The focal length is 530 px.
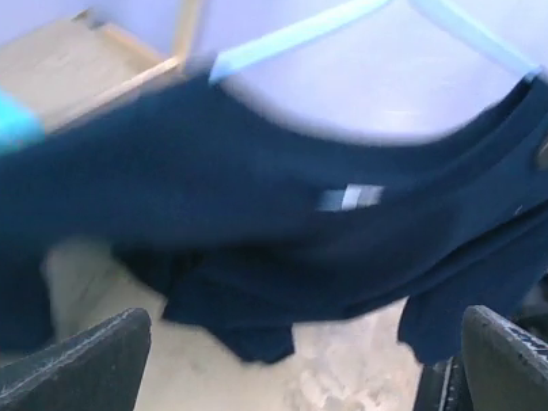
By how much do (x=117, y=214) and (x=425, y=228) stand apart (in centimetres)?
19.8

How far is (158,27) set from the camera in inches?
35.93

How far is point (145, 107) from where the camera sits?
22.7 centimetres

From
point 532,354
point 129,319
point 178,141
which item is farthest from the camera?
point 178,141

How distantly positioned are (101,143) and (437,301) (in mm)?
343

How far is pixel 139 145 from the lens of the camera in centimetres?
23.9

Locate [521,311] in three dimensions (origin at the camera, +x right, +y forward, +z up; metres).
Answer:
(0.268, 0.541, -0.115)

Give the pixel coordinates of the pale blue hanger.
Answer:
[312,26]

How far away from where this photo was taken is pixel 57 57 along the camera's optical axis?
0.819m

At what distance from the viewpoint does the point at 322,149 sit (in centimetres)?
27.0

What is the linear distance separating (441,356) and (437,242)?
193 millimetres

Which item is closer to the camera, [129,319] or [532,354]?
[532,354]

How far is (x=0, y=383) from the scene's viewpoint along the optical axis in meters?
0.095

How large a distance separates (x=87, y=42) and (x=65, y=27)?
4.3 cm

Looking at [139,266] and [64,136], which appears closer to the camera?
[64,136]

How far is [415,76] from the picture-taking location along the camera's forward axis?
2.535ft

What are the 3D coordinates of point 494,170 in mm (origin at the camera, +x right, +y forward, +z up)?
(130, 300, 21)

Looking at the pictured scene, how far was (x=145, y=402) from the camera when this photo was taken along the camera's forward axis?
0.504 metres
